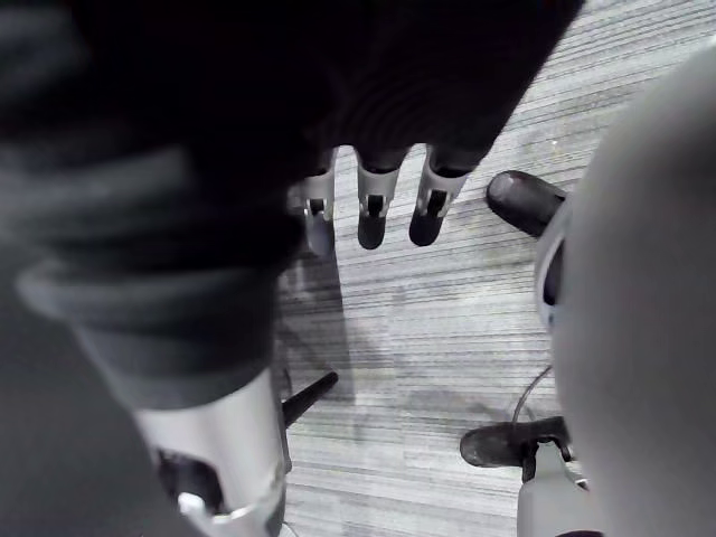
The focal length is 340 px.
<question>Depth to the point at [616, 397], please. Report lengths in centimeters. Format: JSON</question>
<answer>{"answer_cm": 12.1}</answer>
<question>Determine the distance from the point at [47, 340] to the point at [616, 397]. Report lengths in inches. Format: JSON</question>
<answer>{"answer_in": 11.8}</answer>
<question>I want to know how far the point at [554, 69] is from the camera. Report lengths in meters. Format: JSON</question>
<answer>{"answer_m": 0.458}</answer>
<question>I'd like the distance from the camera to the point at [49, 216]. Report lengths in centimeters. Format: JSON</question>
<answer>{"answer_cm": 4.9}</answer>
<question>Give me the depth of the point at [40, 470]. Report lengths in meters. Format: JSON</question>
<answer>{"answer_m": 0.212}</answer>
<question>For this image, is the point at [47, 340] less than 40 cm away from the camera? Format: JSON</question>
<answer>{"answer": true}</answer>
